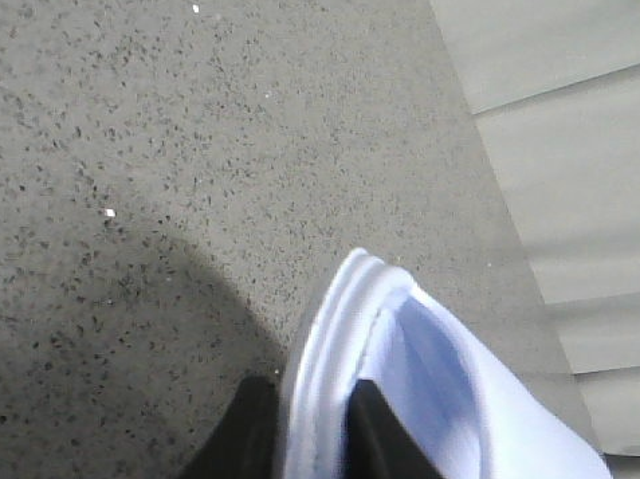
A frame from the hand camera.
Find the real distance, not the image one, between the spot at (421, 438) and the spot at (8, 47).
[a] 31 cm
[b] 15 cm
[b]

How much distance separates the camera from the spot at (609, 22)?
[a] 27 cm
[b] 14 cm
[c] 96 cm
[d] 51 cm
[d]

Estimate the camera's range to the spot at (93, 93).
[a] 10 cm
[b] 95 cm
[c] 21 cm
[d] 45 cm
[c]

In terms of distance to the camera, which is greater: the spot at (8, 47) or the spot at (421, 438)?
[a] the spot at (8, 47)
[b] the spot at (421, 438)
[a]

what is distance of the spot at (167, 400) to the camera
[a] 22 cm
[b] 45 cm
[a]

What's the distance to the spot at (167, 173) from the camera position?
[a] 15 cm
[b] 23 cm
[b]

